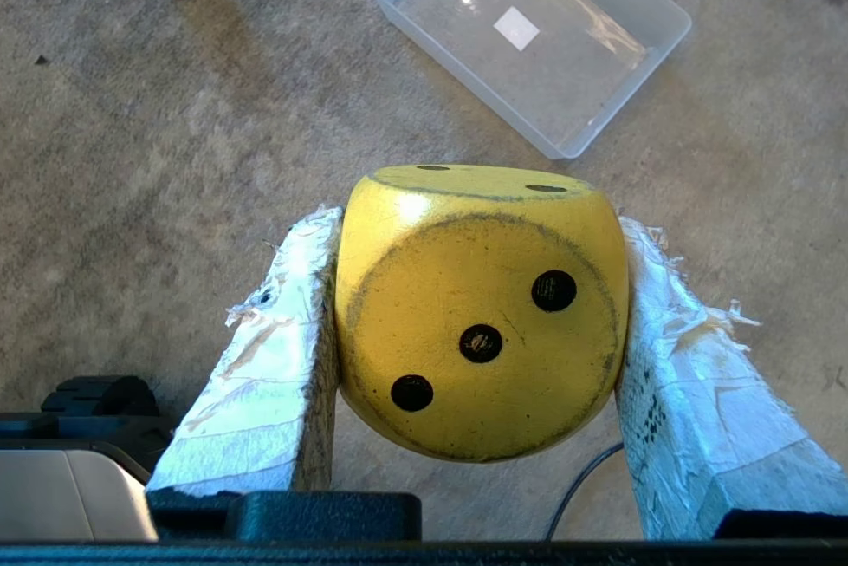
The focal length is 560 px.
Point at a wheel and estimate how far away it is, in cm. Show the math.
Pixel: (111, 393)
Edge pixels: (48, 396), (153, 396)
Apparent size = 153 - 48 = 105 px
Actual size: about 9.9 cm
Depth = focal length * actual size / apparent size = 560 * 9.9 / 105 = 52.8 cm
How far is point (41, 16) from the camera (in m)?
0.605
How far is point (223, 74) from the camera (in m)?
0.600
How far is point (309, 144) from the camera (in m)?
0.596
